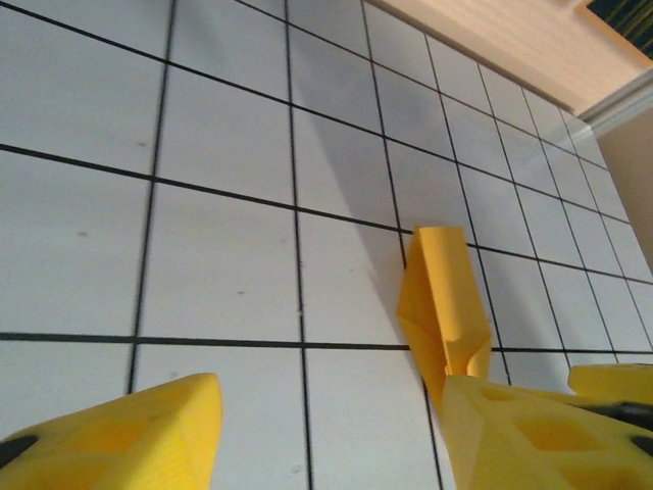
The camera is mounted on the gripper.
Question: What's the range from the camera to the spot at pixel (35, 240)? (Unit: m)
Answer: 0.205m

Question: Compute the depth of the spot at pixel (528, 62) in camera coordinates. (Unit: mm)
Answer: 617mm

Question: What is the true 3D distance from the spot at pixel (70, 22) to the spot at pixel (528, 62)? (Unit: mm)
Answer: 612mm

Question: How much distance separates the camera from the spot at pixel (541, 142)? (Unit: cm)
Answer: 57.2cm

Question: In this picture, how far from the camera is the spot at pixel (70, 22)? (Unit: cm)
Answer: 26.2cm

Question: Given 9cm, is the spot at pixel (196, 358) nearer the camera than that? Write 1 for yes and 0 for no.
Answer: 0

